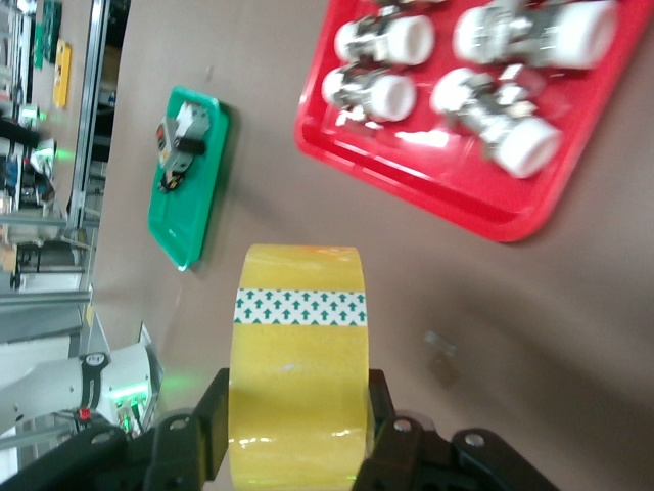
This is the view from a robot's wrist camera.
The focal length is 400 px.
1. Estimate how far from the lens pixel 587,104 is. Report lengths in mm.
264 mm or so.
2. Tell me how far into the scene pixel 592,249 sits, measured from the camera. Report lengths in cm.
It's about 28.4 cm away.
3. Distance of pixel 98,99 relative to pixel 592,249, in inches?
Estimated: 84.4 in.
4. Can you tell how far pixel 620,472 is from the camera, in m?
Estimated at 0.268 m.
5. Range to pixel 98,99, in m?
The depth is 1.854 m.
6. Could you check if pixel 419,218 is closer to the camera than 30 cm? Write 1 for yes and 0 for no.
0
